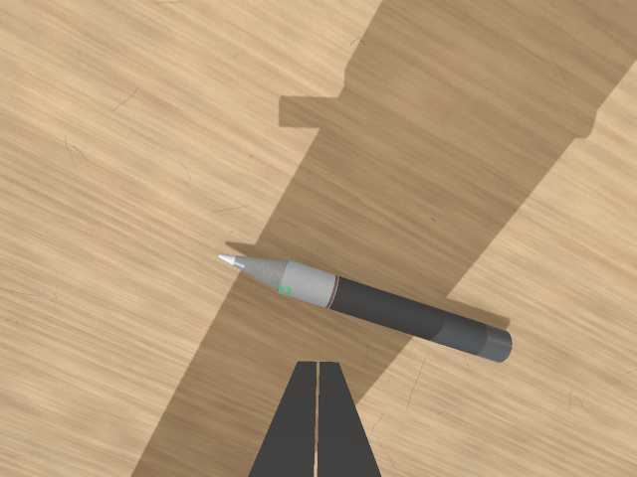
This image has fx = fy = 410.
Where along the depth axis is the marker at (x=378, y=306), counting from the camera? (Unit: cm) Answer in JSON.
Answer: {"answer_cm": 18}
How far from the camera would you say the spot at (x=247, y=461) is? (Unit: cm) Answer in JSON.
Answer: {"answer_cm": 24}
Looking at this photo, is the spot at (x=75, y=84) or the spot at (x=35, y=265) farther from where the picture was taken? Answer in JSON.
Answer: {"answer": "spot at (x=35, y=265)"}
Quick check: how far is the spot at (x=35, y=265) from the spot at (x=309, y=246)? (Unit: cm) Answer in JSON.
Answer: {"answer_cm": 13}
